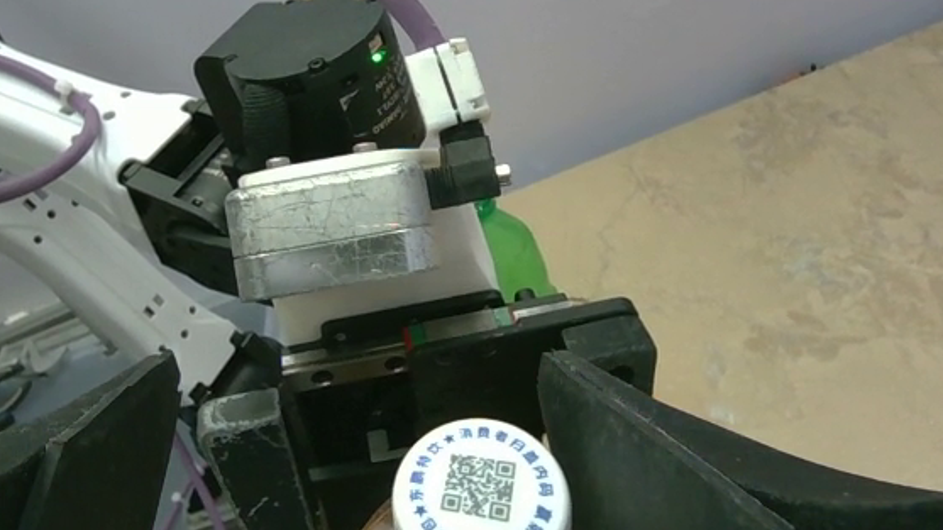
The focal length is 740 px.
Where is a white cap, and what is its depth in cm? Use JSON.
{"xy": [479, 486], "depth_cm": 12.0}
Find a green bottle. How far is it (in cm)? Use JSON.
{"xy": [513, 249], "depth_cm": 55.3}
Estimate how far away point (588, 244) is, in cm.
67.8
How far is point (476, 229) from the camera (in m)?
0.191
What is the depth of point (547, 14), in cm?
70.9
